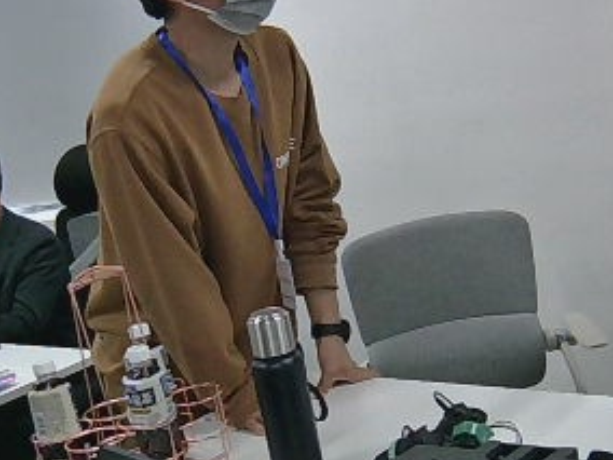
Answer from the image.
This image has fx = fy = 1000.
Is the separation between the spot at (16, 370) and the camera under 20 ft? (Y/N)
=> Y
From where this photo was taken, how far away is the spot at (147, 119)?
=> about 4.9 ft
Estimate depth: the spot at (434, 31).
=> about 9.3 ft
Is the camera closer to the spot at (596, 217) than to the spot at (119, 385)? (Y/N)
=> N
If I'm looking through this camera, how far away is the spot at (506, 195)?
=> about 9.2 ft
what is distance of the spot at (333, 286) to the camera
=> about 5.6 ft
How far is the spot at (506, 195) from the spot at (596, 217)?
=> about 0.9 ft
